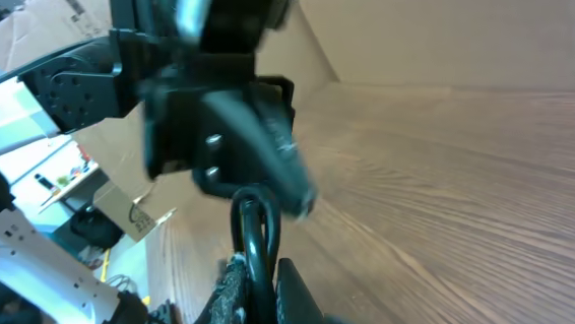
Looking through the camera, pixel (140, 251) is about 309.1 centimetres away.
Pixel (457, 247) is at a depth of 43.9 centimetres.
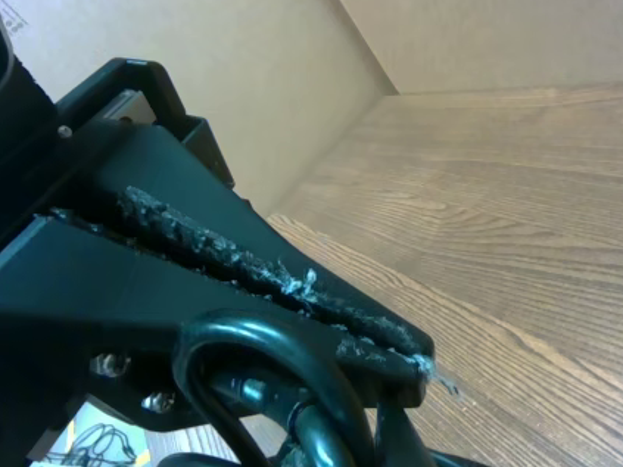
Looking through the camera, pixel (122, 95) is about 13.1 centimetres away.
Pixel (572, 258) is at a depth of 45.9 centimetres.
